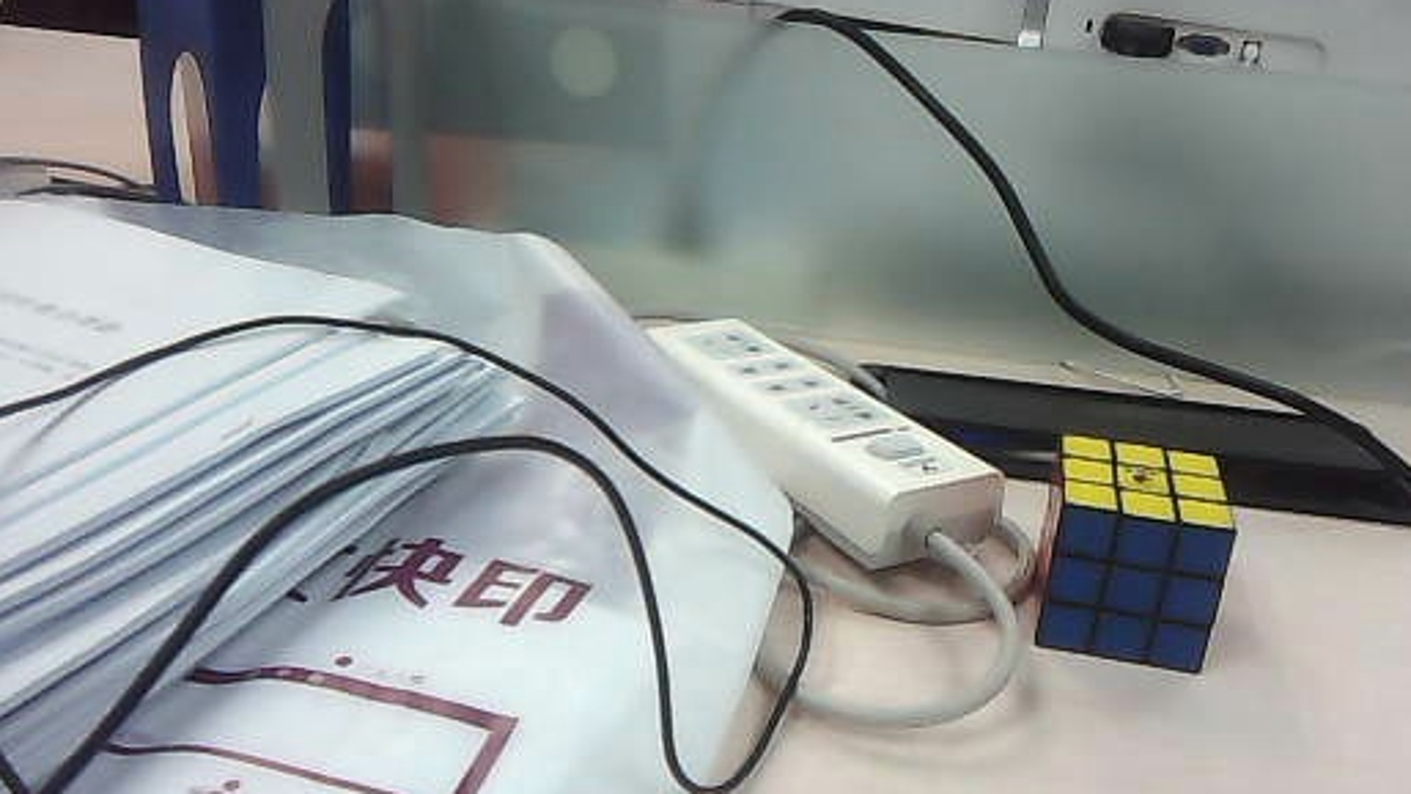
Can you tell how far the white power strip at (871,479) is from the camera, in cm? The white power strip at (871,479) sits about 45.0 centimeters away.
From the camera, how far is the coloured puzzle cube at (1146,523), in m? 0.412 meters or so.
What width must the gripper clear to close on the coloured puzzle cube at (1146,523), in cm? Around 5.8 centimeters across.
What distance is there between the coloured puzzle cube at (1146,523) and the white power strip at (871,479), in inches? Somewhere around 3.8 inches.
